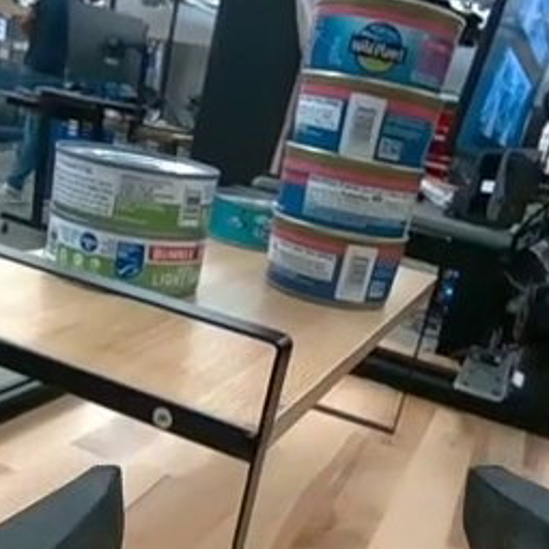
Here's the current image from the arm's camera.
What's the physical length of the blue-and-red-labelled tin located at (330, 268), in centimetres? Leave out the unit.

7.4

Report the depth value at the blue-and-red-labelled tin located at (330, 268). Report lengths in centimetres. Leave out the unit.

39.7

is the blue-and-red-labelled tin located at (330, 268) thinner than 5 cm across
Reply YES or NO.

YES.

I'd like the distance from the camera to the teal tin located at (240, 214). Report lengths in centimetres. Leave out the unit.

53.1

